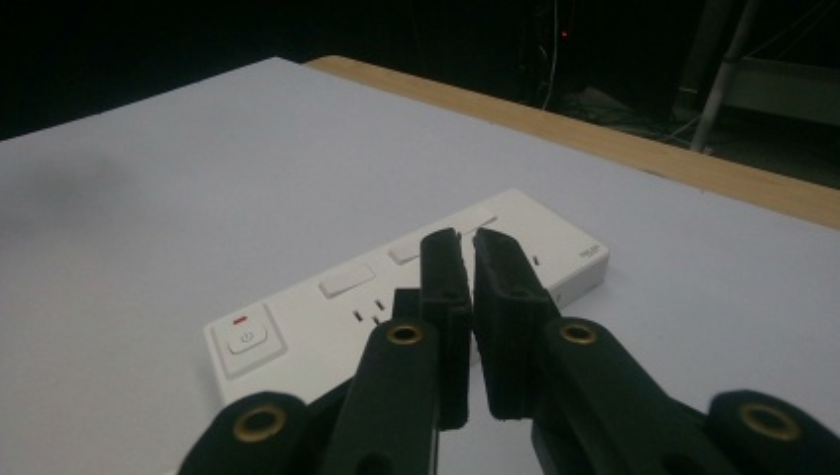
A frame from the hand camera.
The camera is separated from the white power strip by 211 mm.
